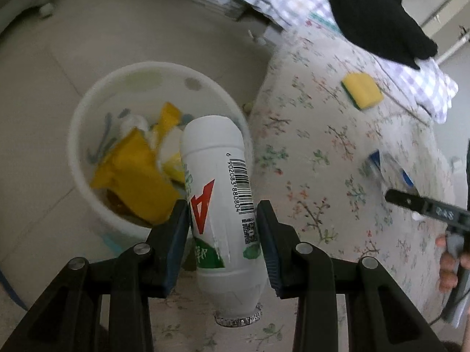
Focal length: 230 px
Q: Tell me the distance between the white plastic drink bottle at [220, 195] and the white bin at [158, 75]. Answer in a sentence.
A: The white plastic drink bottle and the white bin sit about 7.5 inches from each other.
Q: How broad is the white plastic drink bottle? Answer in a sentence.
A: The span of the white plastic drink bottle from edge to edge is 1.1 inches.
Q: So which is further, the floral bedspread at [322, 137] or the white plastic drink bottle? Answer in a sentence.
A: Between the floral bedspread and the white plastic drink bottle, the one lying at greater depth is the floral bedspread.
